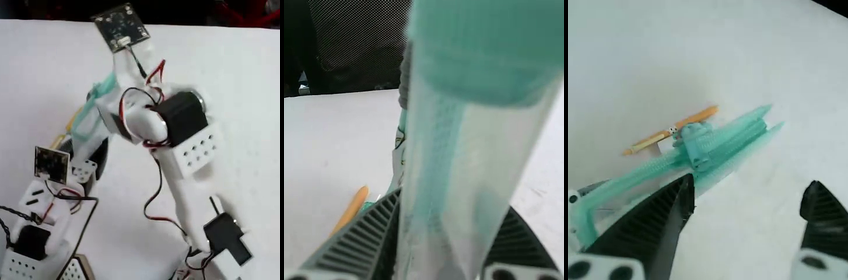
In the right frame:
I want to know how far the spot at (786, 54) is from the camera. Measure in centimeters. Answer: About 38.3 centimetres
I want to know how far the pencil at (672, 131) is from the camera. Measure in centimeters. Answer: About 35.9 centimetres
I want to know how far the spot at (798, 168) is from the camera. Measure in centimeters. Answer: About 34.3 centimetres
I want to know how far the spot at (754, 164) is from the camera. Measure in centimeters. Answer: About 34.7 centimetres
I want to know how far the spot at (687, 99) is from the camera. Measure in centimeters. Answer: About 37.5 centimetres
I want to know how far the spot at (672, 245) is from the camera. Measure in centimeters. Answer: About 10.6 centimetres
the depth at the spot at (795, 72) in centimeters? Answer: About 37.6 centimetres
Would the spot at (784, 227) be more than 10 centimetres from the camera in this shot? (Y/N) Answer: Y
